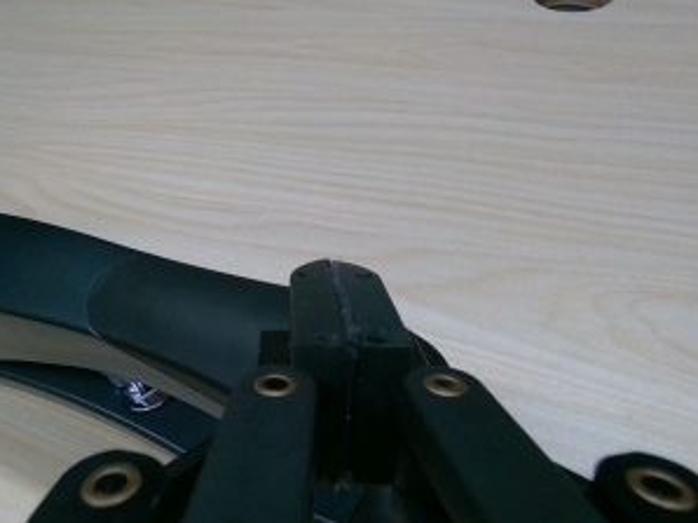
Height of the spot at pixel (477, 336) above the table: 0.0 cm
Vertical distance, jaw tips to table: 8.3 cm
